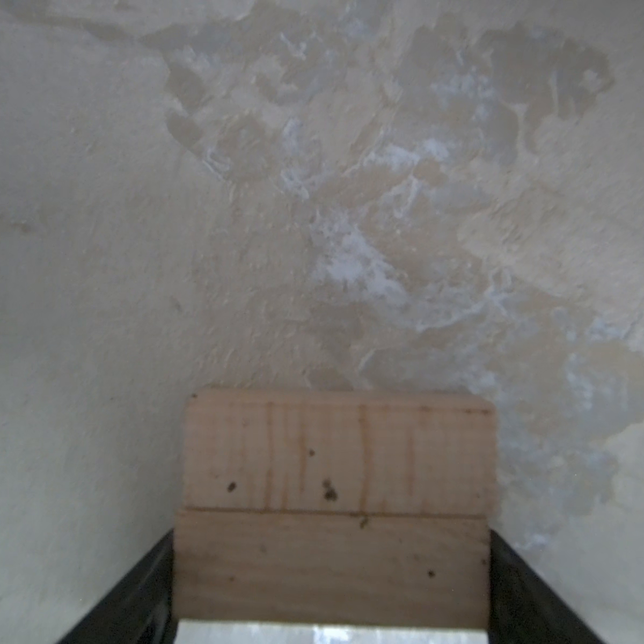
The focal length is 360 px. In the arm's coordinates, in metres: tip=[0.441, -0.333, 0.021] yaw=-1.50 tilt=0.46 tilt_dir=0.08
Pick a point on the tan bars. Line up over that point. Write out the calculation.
Tan bars: at (334, 462)
Spot straight below the gripper: (329, 519)
Gap right in the picture ≈ 0.001 m
Gap up in the picture ≈ 0.017 m
Picture right, in the arm's axes = (cos(yaw), sin(yaw)) = (cos(-1.50), sin(-1.50)) = (0.071, -0.997)
Picture up, in the arm's axes = (-sin(yaw), cos(yaw)) = (0.997, 0.071)
Move = gap right * picture right + gap up * picture up = 0.001 * (0.071, -0.997) + 0.017 * (0.997, 0.071) = (0.017, 0.000) m
New position = tip + move = (0.441, -0.333) + (0.017, 0.000) = (0.458, -0.333) m
Distance to move = sqrt(0.017^2 + 0.000^2) = 0.017 m
Lined up before moving (within 0.02 m)? 0.017 < 0.02, so yes
